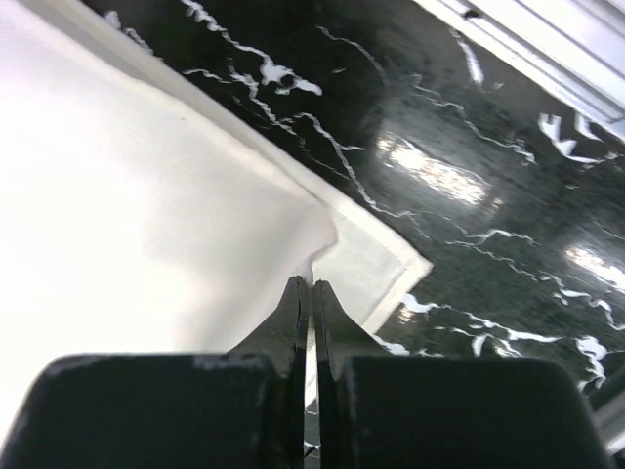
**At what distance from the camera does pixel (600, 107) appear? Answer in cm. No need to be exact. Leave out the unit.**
17

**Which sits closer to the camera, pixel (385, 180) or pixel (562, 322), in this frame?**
pixel (385, 180)

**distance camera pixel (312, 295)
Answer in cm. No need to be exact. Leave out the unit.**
13

